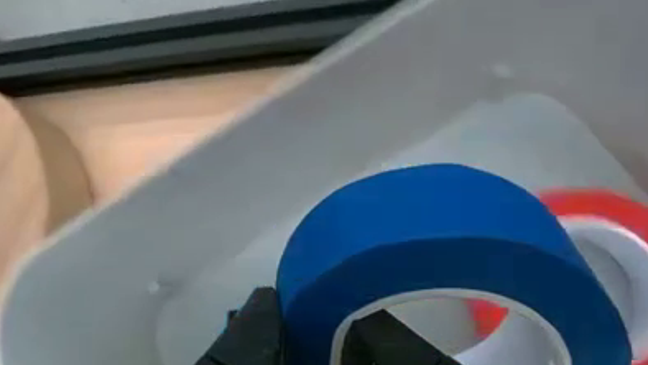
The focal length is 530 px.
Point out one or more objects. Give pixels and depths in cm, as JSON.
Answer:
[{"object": "blue tape roll", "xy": [446, 268], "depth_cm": 8.9}]

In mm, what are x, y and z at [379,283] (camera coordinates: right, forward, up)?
(9, 88, -17)

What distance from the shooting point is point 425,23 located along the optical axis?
14.4cm

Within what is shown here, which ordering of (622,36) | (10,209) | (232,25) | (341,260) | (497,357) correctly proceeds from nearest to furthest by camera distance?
(341,260), (497,357), (622,36), (10,209), (232,25)

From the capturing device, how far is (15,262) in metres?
0.183

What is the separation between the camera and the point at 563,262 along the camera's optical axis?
9.1 centimetres

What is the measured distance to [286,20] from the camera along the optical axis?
21.3 centimetres

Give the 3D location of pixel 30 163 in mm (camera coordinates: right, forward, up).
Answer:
(-113, 193, 8)

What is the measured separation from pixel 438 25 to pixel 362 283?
3.45 inches

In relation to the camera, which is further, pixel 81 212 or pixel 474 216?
pixel 81 212

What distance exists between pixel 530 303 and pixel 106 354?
12.1 centimetres

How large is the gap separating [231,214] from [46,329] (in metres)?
0.077

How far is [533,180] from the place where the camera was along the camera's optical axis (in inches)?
7.50

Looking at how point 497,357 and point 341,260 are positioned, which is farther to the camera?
point 497,357

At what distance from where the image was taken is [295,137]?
0.163 m

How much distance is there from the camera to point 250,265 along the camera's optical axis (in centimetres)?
19.9

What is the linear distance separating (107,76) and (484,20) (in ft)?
0.517

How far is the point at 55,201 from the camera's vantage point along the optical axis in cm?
19.1
